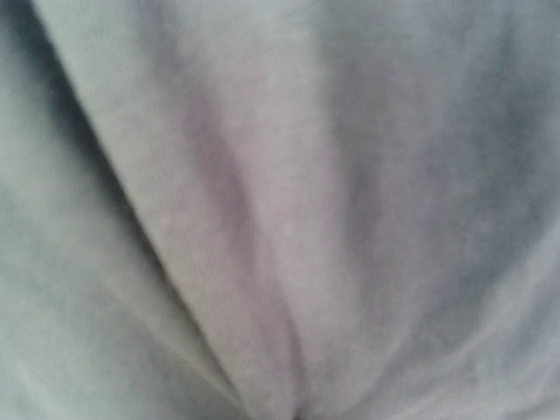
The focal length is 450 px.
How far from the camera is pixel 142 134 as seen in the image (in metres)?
0.07

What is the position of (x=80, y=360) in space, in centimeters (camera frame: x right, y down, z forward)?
(-3.9, 3.0, 8.3)

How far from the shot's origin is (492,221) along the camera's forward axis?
0.09 metres

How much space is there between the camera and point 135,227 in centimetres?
7.9

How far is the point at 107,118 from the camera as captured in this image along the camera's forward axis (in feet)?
0.23

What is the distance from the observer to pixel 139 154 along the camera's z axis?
73 millimetres

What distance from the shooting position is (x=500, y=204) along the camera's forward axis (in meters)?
0.09

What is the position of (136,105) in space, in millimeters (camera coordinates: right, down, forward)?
(-23, -17, 70)

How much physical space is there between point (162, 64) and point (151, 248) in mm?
33

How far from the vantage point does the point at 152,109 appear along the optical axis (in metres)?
0.07

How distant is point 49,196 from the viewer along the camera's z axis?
73 millimetres

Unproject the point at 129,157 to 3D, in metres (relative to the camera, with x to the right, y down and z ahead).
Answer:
(-0.025, -0.009, 0.073)

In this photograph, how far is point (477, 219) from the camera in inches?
3.53
